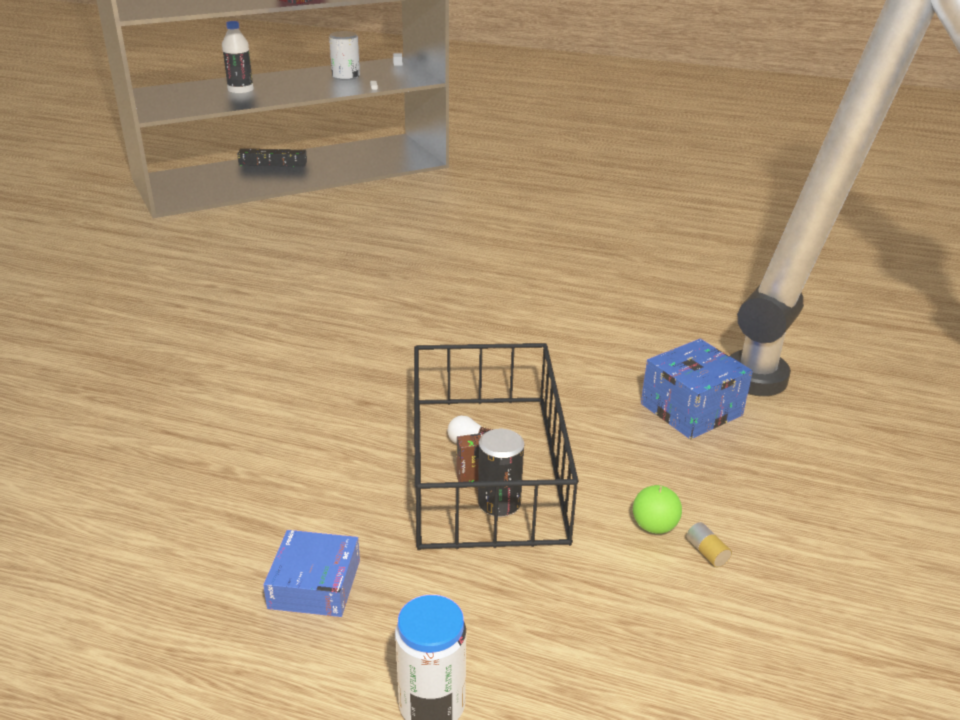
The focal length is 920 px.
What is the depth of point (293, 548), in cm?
126.1
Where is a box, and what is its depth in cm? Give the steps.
Pixel: (312, 573)
Opposite edges: (270, 568), (354, 577)
Size in the image = √((354 − 270)² + (577 − 568)²) = 84 px
True size ≈ 11.2 cm
Depth = focal length × true size ÷ size in the image = 920 × 11.2 ÷ 84 = 122.7 cm
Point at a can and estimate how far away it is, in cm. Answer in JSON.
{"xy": [500, 466], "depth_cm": 133.2}
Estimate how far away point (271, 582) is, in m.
1.208
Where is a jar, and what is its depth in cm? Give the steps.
Pixel: (431, 659)
Opposite edges: (397, 657), (465, 657)
Size in the image = 465 − 397 = 68 px
True size ≈ 7.6 cm
Depth = focal length × true size ÷ size in the image = 920 × 7.6 ÷ 68 = 102.8 cm
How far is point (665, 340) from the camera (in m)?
1.824
